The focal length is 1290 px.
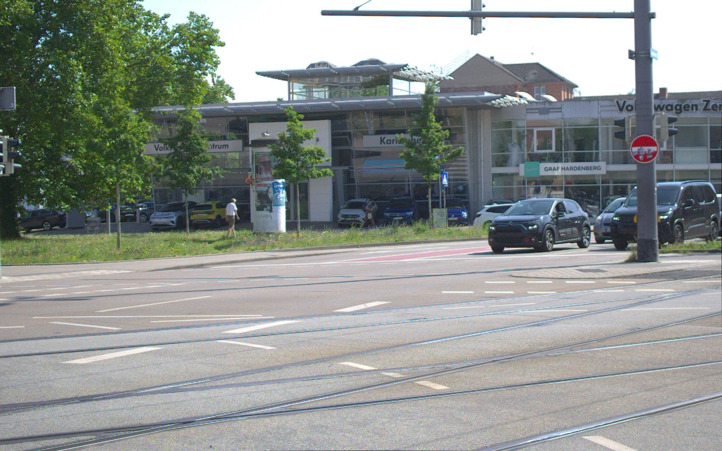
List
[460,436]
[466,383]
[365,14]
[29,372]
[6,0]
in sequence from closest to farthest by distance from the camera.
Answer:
1. [460,436]
2. [466,383]
3. [29,372]
4. [365,14]
5. [6,0]

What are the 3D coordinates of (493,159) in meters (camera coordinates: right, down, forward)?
(8.19, -3.69, 78.24)

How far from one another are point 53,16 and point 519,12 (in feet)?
87.2

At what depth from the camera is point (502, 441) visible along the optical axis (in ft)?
26.9

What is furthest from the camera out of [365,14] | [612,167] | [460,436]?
[612,167]

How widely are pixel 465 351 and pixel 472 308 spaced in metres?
5.11

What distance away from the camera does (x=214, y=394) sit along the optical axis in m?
10.5

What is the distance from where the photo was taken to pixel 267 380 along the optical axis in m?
11.1

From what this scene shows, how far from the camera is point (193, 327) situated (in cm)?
1589

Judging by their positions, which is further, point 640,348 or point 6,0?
point 6,0

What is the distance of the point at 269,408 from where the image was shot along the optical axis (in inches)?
380

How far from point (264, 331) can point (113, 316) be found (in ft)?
9.95

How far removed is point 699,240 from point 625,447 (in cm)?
2572

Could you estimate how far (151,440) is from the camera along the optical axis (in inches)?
333

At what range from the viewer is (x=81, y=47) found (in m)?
57.8

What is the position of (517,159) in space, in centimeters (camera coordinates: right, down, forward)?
(963, -368, 7792)

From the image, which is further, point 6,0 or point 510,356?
point 6,0

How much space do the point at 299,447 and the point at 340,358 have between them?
470 centimetres

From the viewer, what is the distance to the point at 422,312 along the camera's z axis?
17502 mm

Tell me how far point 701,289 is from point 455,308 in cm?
488

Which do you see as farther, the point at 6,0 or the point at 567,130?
the point at 567,130

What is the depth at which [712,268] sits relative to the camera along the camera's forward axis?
25.7 m

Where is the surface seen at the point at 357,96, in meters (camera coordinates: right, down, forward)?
(-0.09, -7.44, 77.16)
